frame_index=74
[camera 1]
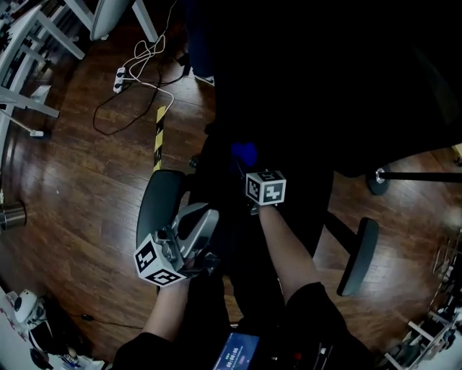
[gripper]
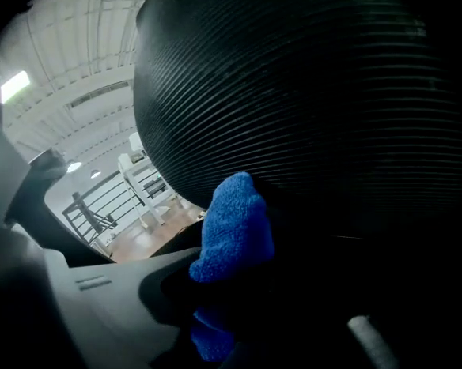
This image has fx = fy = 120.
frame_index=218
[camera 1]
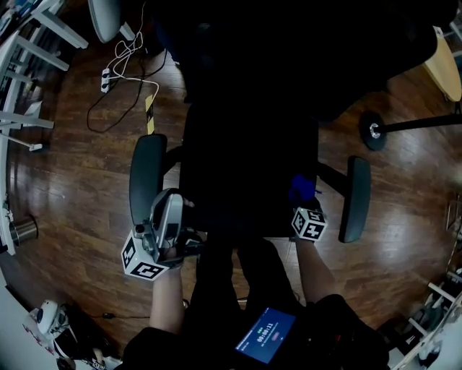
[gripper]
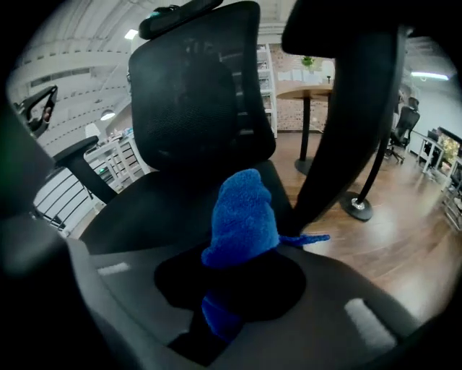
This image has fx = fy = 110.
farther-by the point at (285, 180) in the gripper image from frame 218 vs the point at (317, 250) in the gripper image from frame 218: 20.4 inches
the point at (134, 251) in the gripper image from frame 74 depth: 36.7 inches
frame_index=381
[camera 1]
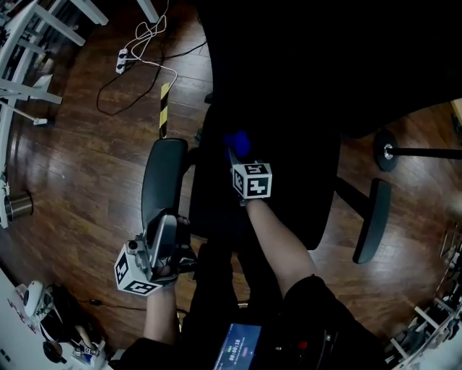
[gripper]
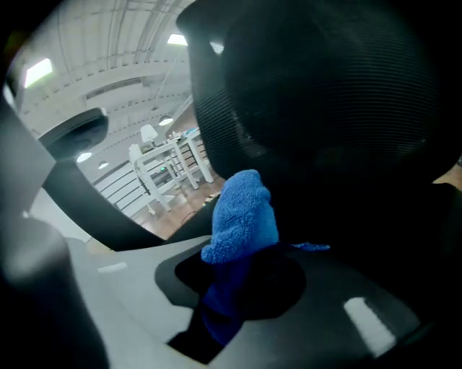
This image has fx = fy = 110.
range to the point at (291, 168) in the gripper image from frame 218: 42.2 inches
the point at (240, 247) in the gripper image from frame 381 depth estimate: 2.9 inches
